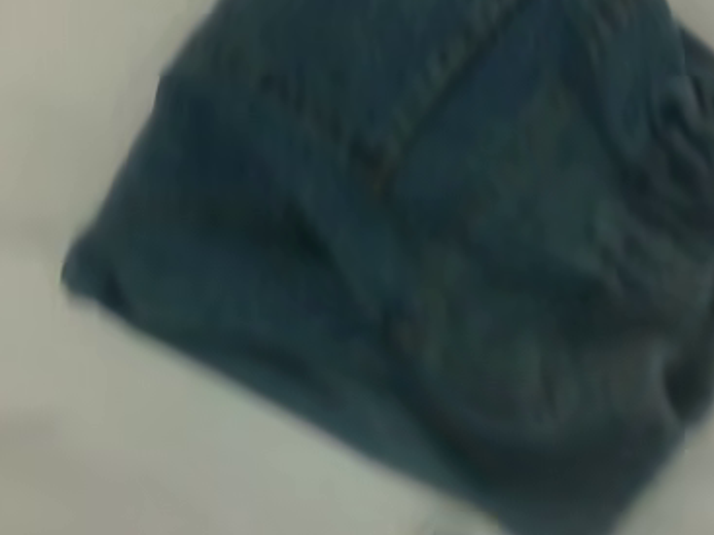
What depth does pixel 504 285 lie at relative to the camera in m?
0.481

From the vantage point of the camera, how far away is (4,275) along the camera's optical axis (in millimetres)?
518

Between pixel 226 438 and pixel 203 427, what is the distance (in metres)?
0.011

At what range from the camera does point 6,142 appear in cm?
52.7

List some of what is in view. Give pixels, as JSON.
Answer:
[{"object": "pants", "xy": [450, 197]}]

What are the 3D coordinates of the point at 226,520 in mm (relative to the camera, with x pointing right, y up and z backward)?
(-55, -108, -501)

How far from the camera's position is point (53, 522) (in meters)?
0.504

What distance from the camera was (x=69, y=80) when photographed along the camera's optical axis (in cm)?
52.7

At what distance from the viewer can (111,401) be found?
0.508 meters

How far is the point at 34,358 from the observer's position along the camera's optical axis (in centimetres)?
51.2

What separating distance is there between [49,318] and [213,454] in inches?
3.64

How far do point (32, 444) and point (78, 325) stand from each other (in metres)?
0.055

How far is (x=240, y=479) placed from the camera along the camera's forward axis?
0.503 meters

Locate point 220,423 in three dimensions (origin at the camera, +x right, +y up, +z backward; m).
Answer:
(-0.058, -0.067, -0.505)

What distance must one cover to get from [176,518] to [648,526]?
0.652ft
